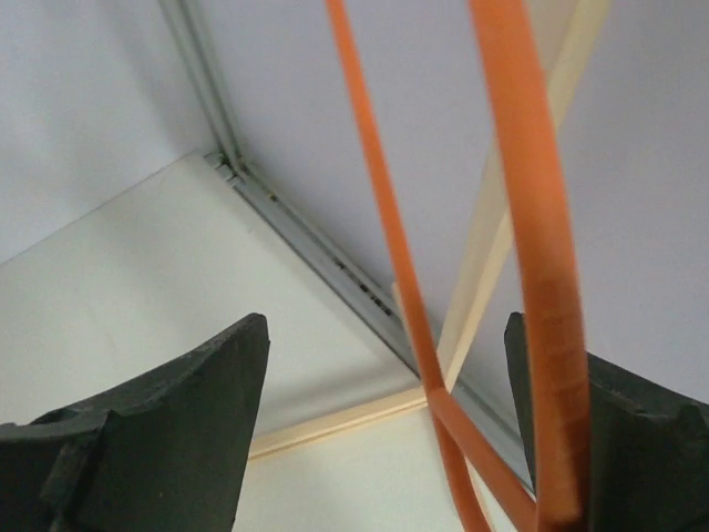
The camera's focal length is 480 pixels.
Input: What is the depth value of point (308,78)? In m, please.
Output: 0.416 meters
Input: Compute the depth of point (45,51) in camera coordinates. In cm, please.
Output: 49.1 centimeters
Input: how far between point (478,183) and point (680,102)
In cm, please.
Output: 15.1 centimeters
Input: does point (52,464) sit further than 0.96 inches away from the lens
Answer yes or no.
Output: yes
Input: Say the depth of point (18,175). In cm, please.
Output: 55.2 centimeters
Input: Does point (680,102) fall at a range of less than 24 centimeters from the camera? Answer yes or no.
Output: yes
